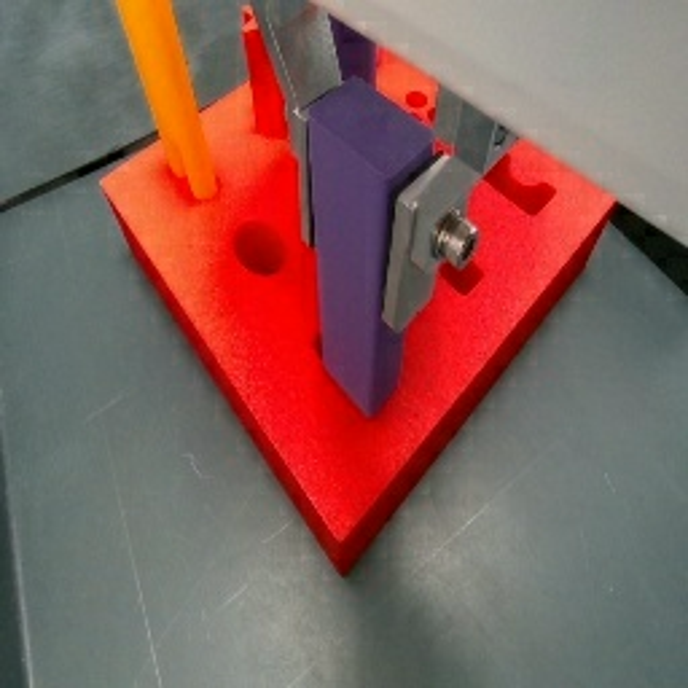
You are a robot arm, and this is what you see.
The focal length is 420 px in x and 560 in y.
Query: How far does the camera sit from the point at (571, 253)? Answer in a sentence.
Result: By my estimate, the point at (571, 253) is 22.8 cm from the camera.
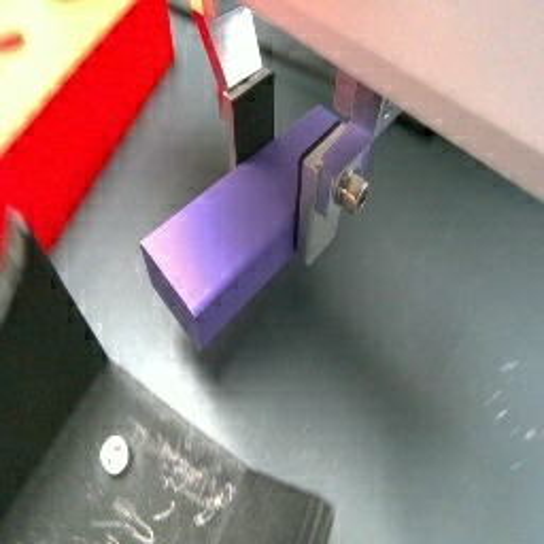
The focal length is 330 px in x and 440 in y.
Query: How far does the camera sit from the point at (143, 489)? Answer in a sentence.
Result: By my estimate, the point at (143, 489) is 12.4 cm from the camera.
